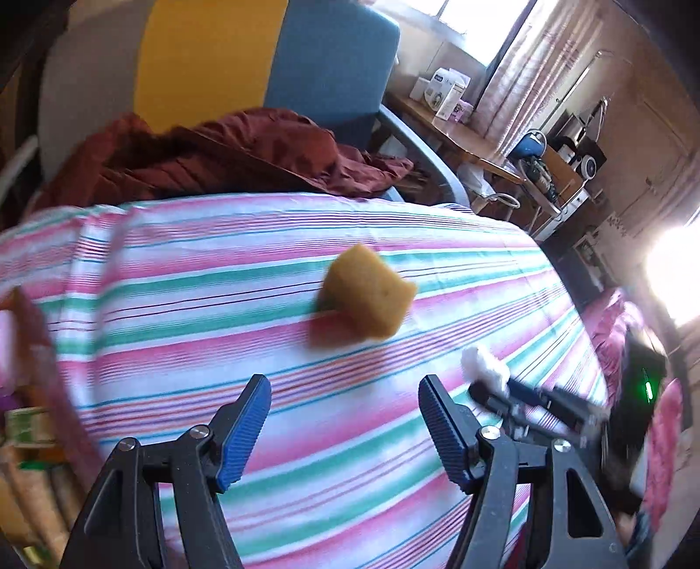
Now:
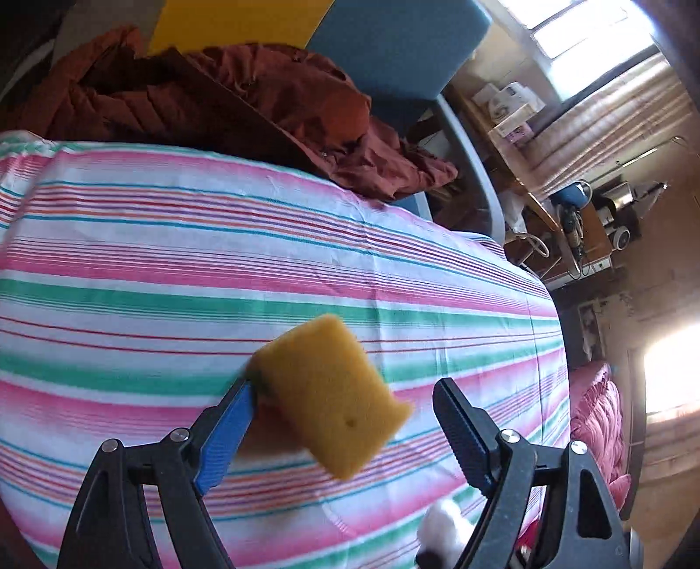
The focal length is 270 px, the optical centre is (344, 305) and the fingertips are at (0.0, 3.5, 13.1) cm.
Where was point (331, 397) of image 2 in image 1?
[371, 284]
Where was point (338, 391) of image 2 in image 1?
[374, 281]
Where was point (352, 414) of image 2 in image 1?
[385, 288]
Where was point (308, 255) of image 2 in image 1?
[331, 235]
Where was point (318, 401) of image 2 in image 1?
[364, 288]
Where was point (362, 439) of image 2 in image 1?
[394, 301]
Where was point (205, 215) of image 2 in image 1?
[263, 225]
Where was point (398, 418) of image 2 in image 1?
[412, 289]
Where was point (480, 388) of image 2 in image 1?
[474, 297]
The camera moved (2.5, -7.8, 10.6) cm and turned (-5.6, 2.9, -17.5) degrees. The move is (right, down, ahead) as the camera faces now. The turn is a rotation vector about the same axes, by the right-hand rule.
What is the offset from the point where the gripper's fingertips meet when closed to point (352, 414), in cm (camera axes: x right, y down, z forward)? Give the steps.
In image 1: (385, 288)
Lens distortion: small
With the camera's turn undone = (385, 288) rotated by (5.6, -2.9, 17.5) degrees = (379, 273)
Disparity in y = 273 - 414 = -141 px
Pixels from centre = 273 - 305 = -32 px
Depth = (focal length * move down - pixels from centre * move ahead) / disparity = (270 * (-7.8) - (-32) * 10.6) / (-141) = (-2106 - (-339.2)) / (-141) = -1766.8 / (-141) = 12.5 cm
Right of the camera ~ 0.4 cm
Down from the camera ~ 5.4 cm
Offset = (right, down, depth) - fingertips = (0.4, 5.4, 12.5) - (0.0, 3.5, 13.1) = (0.4, 1.9, -0.6) cm
Between the fingers? maybe
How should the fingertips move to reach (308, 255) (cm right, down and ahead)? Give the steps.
In image 1: (331, 235)
Lens distortion: small
With the camera's turn undone = (331, 235) rotated by (5.6, -2.9, 17.5) degrees = (343, 203)
Disparity in y = 203 - 255 = -52 px
Pixels from centre = 203 - 305 = -102 px
Depth = (focal length * move down - pixels from centre * move ahead) / disparity = (270 * (-7.8) - (-102) * 10.6) / (-52) = (-2106 - (-1081.2)) / (-52) = -1024.8 / (-52) = 19.7 cm
Right of the camera = (x - centre x) * depth / focal length = (308 - 344) * 19.7 / 270 = -2.6 cm
Down from the camera = (y - centre y) * depth / focal length = (255 - 305) * 19.7 / 270 = -3.6 cm
Offset = (right, down, depth) - fingertips = (-2.6, -3.6, 19.7) - (0.0, 3.5, 13.1) = (-2.6, -7.1, 6.6) cm
Between the fingers? no
